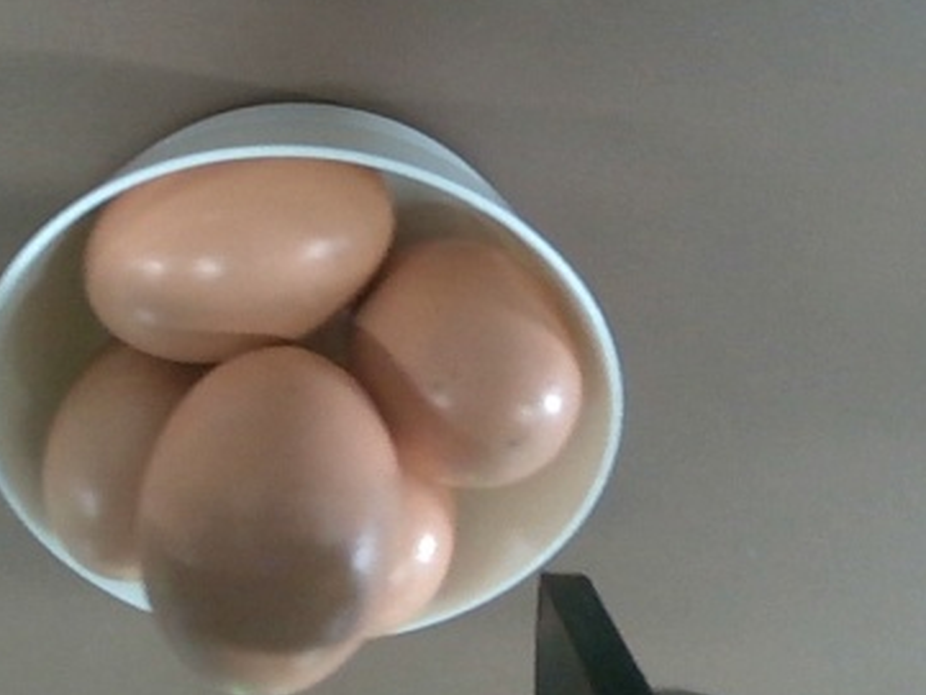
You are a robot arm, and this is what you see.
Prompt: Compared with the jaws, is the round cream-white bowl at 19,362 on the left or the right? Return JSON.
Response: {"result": "left"}

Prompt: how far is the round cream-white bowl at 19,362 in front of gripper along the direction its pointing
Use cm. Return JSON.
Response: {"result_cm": 3.2}

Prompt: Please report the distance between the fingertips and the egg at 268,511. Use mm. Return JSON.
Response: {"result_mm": 14}

